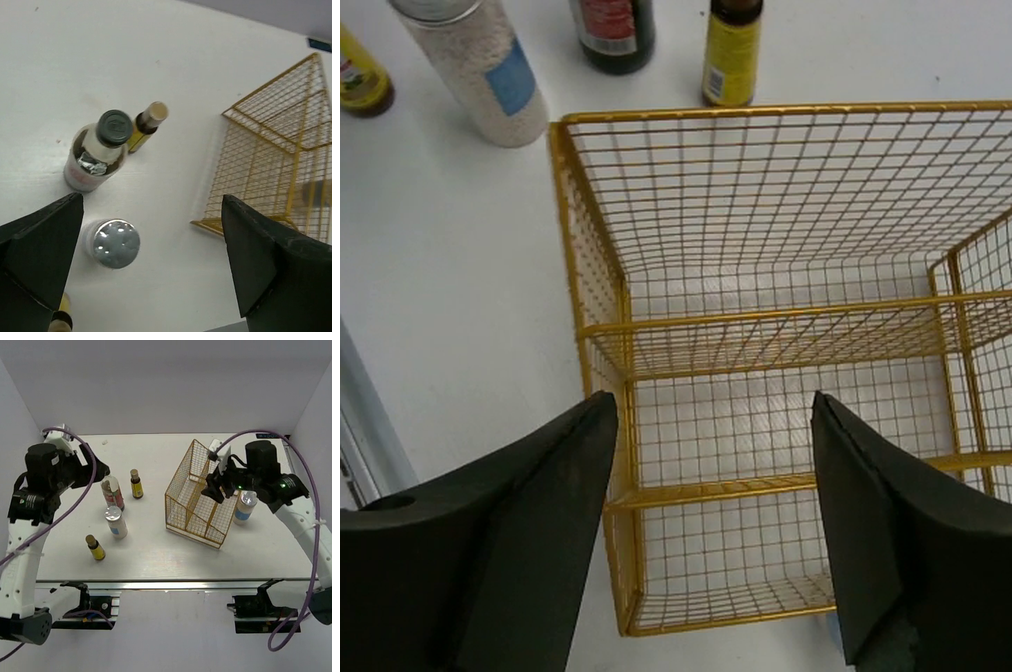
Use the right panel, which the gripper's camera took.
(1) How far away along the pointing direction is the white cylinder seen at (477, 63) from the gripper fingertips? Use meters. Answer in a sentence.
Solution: In the pointing direction, the distance still to close between the jaws and the white cylinder seen at (477, 63) is 0.277 meters.
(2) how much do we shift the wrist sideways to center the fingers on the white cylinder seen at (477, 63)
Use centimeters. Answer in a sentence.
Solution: The lateral offset of the white cylinder seen at (477, 63) from the gripper fingertips is 16.2 centimeters to the left.
